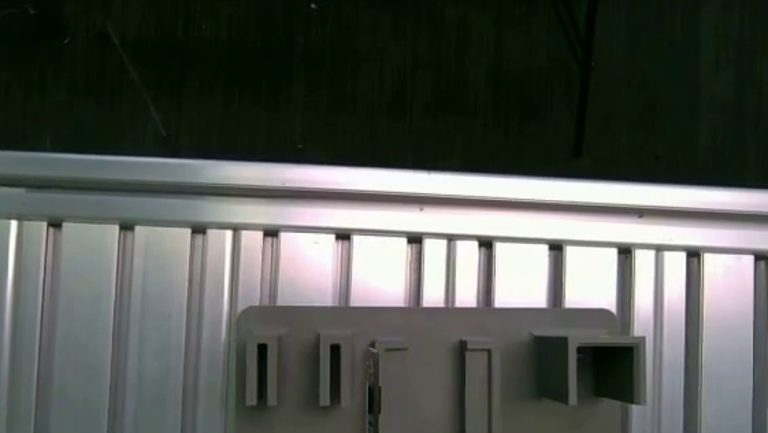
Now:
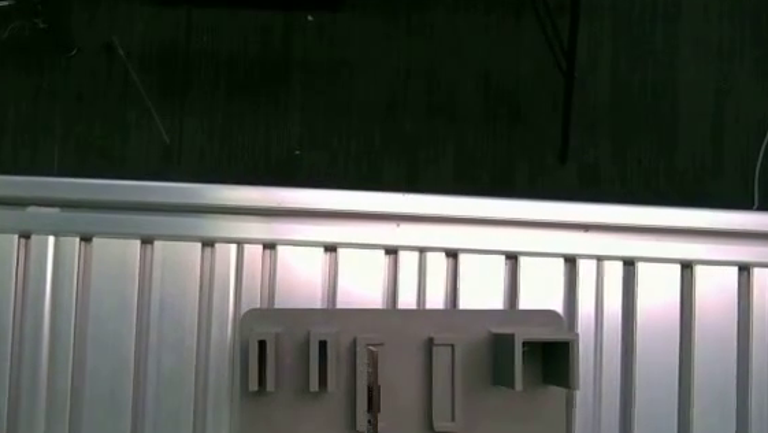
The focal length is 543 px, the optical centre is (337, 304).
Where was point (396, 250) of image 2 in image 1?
[420, 238]
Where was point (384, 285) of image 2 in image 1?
[406, 279]
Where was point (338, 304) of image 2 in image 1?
[353, 302]
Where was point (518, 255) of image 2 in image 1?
[563, 244]
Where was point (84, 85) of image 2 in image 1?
[77, 75]
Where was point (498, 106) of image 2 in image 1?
[510, 98]
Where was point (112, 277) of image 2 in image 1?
[86, 269]
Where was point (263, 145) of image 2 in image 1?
[264, 138]
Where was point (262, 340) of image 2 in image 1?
[262, 344]
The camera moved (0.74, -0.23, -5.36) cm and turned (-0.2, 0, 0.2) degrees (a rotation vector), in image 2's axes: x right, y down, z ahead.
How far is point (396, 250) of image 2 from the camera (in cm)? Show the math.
Same point in image 1: (420, 238)
Lens distortion: small
Corrected for the turn = (420, 238) rotated by (0.2, 0, -0.2) degrees = (420, 236)
Parallax in x = 420 - 396 = 24 px
Pixels from centre = 420 - 337 = 83 px
Depth = (focal length * move right - pixels from centre * move ahead) / parallax = (543 * 0.74 - 83 * (-5.36)) / 24 = (401.82 - (-444.88)) / 24 = 846.7 / 24 = 35.3 cm
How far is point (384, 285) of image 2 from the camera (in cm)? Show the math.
Same point in image 1: (406, 279)
Lens distortion: small
Corrected for the turn = (406, 279) rotated by (0.2, 0, -0.2) degrees = (406, 277)
Parallax in x = 406 - 384 = 22 px
Pixels from centre = 406 - 337 = 69 px
Depth = (focal length * move right - pixels from centre * move ahead) / parallax = (543 * 0.74 - 69 * (-5.36)) / 22 = (401.82 - (-369.84)) / 22 = 771.66 / 22 = 35.1 cm
